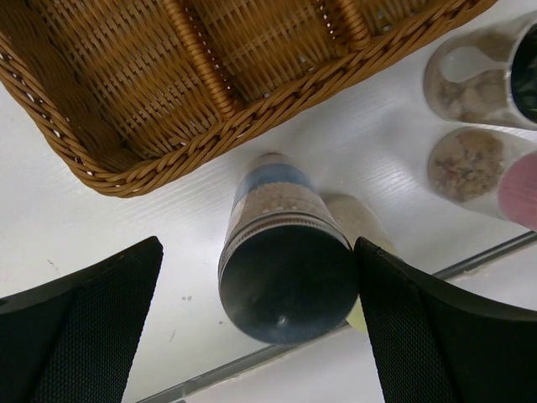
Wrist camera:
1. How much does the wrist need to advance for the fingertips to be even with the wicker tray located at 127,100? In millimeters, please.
About 128 millimeters.
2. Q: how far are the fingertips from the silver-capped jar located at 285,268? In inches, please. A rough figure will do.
1 inch in a straight line.
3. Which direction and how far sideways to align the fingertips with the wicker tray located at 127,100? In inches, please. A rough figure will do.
Just about 4 inches to the left.
